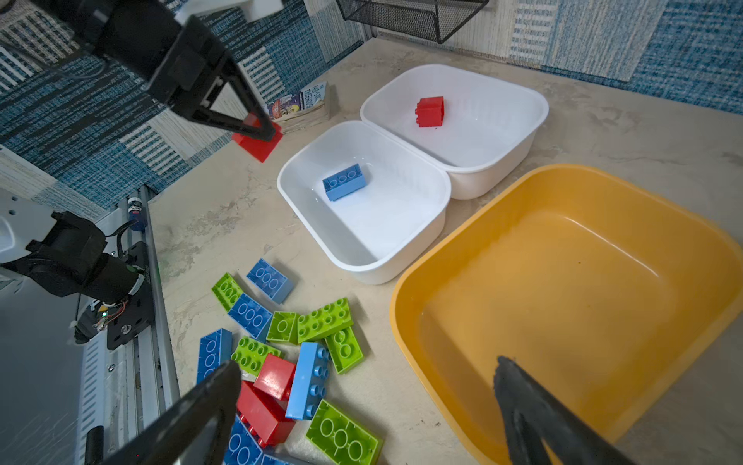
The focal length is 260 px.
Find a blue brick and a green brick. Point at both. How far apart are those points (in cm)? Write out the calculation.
Blue brick: at (310, 375), depth: about 25.8 cm
Green brick: at (339, 436), depth: about 23.6 cm
Offset in the image plane: about 5.0 cm
Depth offset = 25.8 - 23.6 = 2.2 cm
Straight-line distance = sqrt(offset in the image plane^2 + depth offset^2) = sqrt(5.0^2 + 2.2^2) = 5.5 cm
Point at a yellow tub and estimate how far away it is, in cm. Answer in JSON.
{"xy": [584, 279], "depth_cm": 25.7}
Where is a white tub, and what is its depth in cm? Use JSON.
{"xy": [478, 146], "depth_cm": 39.2}
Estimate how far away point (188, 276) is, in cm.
43.5
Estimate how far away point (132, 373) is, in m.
0.364
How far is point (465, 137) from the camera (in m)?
0.409
